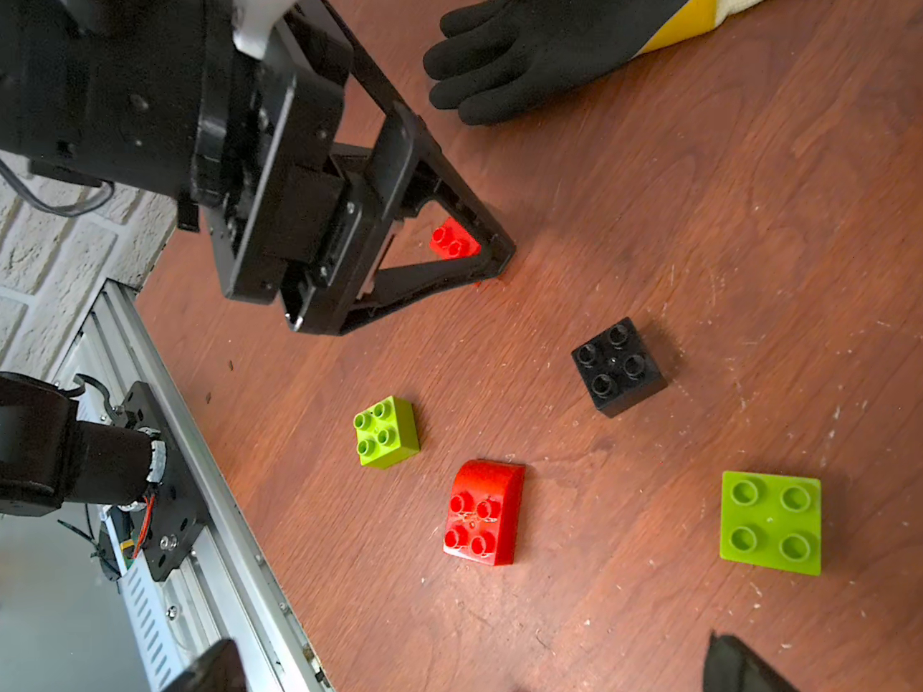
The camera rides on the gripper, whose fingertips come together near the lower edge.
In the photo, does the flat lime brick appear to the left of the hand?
No.
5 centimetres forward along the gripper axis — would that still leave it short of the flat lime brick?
Yes.
